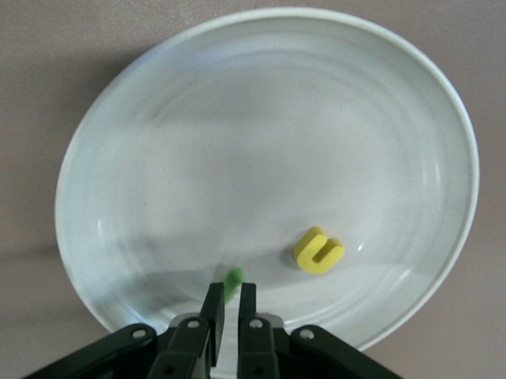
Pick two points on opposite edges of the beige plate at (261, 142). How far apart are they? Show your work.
True size ≈ 18.3 cm
Edges: (64, 158), (478, 190)
Size in pixels = √((478 − 64)² + (190 − 158)²) = 415 px
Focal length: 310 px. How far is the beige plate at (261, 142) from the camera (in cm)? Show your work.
Distance = focal length × true size ÷ size in pixels = 310 × 18.3 ÷ 415 = 13.7 cm
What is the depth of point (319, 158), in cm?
15.3
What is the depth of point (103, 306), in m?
0.15
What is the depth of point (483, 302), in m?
0.22
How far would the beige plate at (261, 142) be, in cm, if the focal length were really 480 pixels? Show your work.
Distance = focal length × true size ÷ size in pixels = 480 × 18.3 ÷ 415 = 21.2 cm
